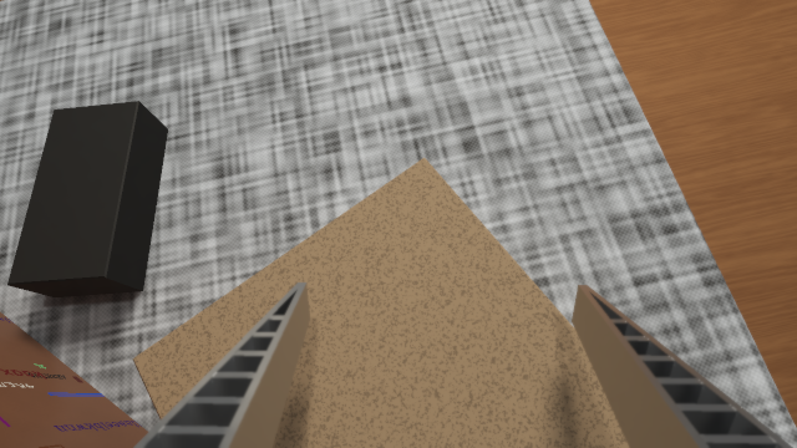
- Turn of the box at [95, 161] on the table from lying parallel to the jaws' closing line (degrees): 86
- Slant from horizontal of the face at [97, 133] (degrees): 0
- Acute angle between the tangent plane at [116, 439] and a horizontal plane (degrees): 90
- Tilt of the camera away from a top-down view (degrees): 22
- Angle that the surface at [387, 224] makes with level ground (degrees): 0
